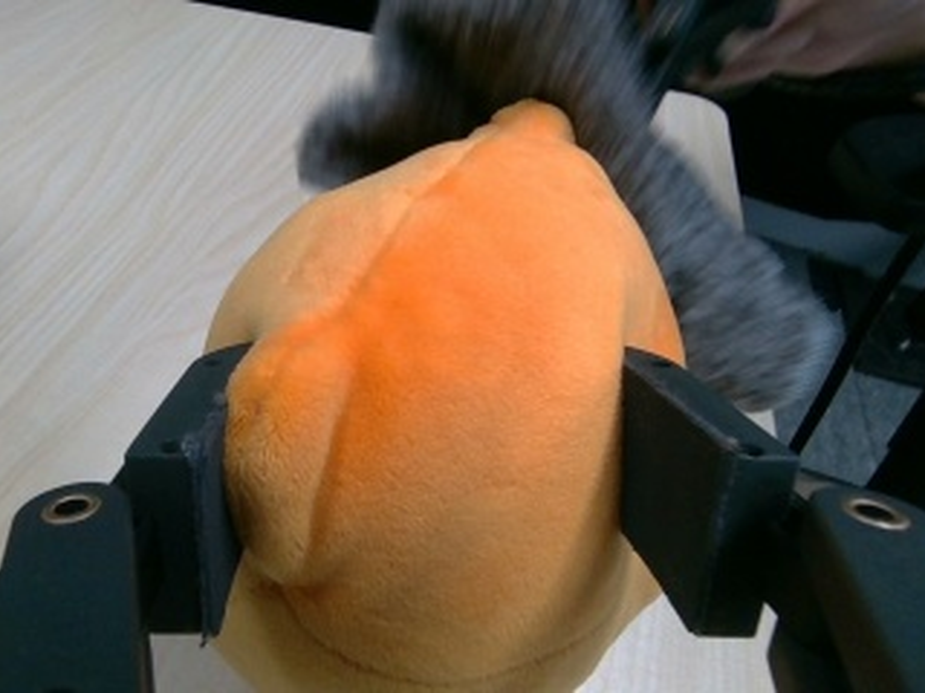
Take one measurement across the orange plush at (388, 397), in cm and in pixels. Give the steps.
Real span ≈ 5.3 cm
Endpoints: (230, 400), (620, 394)
Span in the image = sqrt((620 - 230)^2 + (400 - 394)^2) = 390 px
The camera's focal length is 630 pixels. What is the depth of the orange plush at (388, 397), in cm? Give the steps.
Distance from the camera = focal length * real span / span in the image = 630 * 5.3 / 390 = 8.6 cm
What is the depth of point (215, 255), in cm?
30.1
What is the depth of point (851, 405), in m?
1.121
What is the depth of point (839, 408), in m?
1.112
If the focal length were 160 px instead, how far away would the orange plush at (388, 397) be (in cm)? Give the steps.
Distance from the camera = focal length * real span / span in the image = 160 * 5.3 / 390 = 2.2 cm
